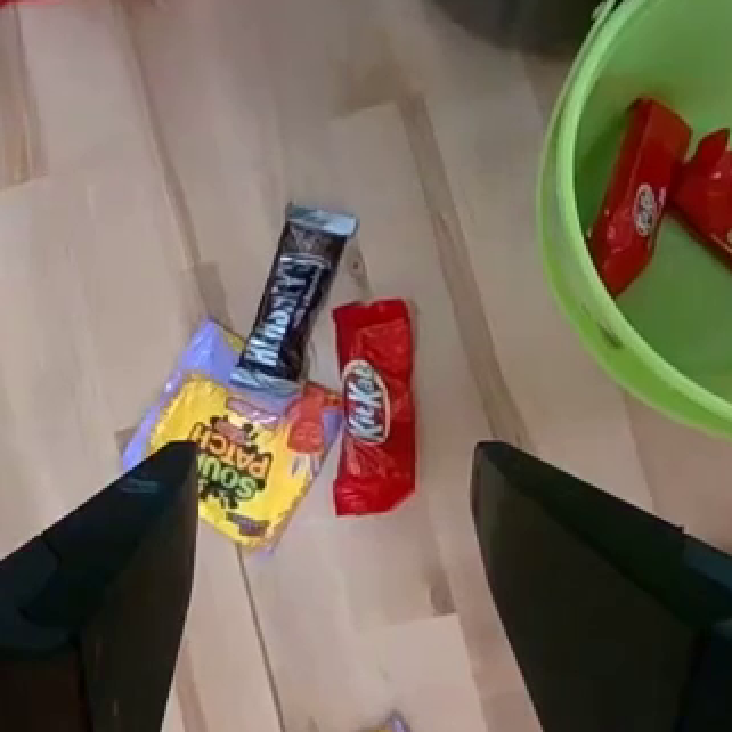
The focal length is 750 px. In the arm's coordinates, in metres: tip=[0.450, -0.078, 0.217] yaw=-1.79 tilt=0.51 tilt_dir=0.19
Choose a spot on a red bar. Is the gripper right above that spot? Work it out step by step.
Red bar: pixel (372, 409)
Where the gripper would land: (418, 451)
Offset right in the image ≈ -0.018 m
Offset up in the image ≈ 0.017 m
Image right, in the arm's axes = (cos(yaw), sin(yaw)) = (cos(-1.79), sin(-1.79)) = (-0.217, -0.976)
Image up, in the arm's axes = (-sin(yaw), cos(yaw)) = (0.976, -0.217)
Move = offset right × image right + offset up × image up = -0.018 × (-0.217, -0.976) + 0.017 × (0.976, -0.217) = (0.020, 0.014) m
Goal = tip + move = (0.450, -0.078) + (0.020, 0.014) = (0.470, -0.064) m
Length of the move = √(0.020² + 0.014²) = 0.024 m
Lined up (within 0.02 m)? 0.024 ≥ 0.02, so no
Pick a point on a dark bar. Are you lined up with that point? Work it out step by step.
Dark bar: pixel (299, 293)
Where the gripper would land: (418, 451)
Offset right in the image ≈ -0.049 m
Offset up in the image ≈ 0.068 m
Image right, in the arm's axes = (cos(yaw), sin(yaw)) = (cos(-1.79), sin(-1.79)) = (-0.217, -0.976)
Image up, in the arm's axes = (-sin(yaw), cos(yaw)) = (0.976, -0.217)
Move = offset right × image right + offset up × image up = -0.049 × (-0.217, -0.976) + 0.068 × (0.976, -0.217) = (0.077, 0.033) m
Goal = tip + move = (0.450, -0.078) + (0.077, 0.033) = (0.527, -0.045) m
Length of the move = √(0.077² + 0.033²) = 0.084 m
Lined up (within 0.02 m)? 0.084 ≥ 0.02, so no
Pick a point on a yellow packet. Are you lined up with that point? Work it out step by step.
Yellow packet: pixel (238, 473)
Where the gripper would land: (418, 451)
Offset right in the image ≈ -0.078 m
Offset up in the image ≈ -0.009 m
Image right, in the arm's axes = (cos(yaw), sin(yaw)) = (cos(-1.79), sin(-1.79)) = (-0.217, -0.976)
Image up, in the arm's axes = (-sin(yaw), cos(yaw)) = (0.976, -0.217)
Move = offset right × image right + offset up × image up = -0.078 × (-0.217, -0.976) + (-0.009) × (0.976, -0.217) = (0.008, 0.078) m
Goal = tip + move = (0.450, -0.078) + (0.008, 0.078) = (0.458, 0.000) m
Length of the move = √(0.008² + 0.078²) = 0.078 m
Lined up (within 0.02 m)? 0.078 ≥ 0.02, so no
